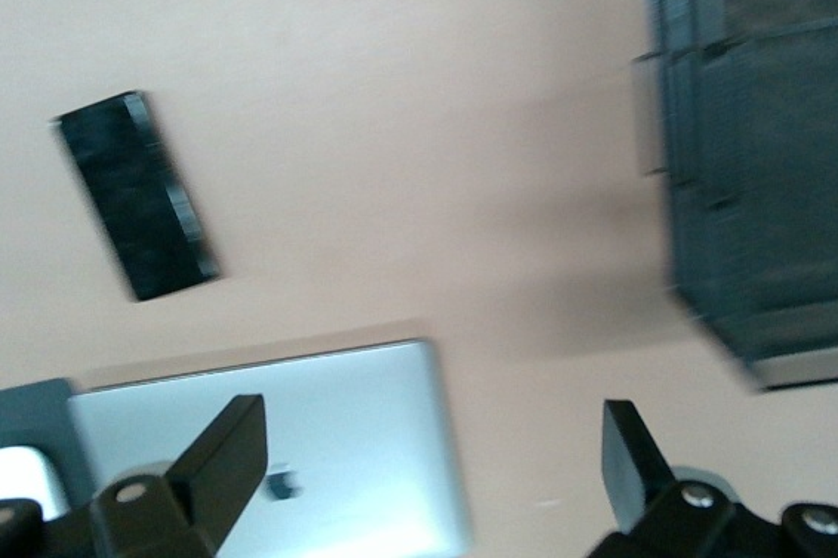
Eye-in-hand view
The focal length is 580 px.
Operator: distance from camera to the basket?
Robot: Roughly 44.2 cm.
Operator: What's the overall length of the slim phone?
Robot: Looks like 15.8 cm.
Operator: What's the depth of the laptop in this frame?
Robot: Around 49.2 cm.
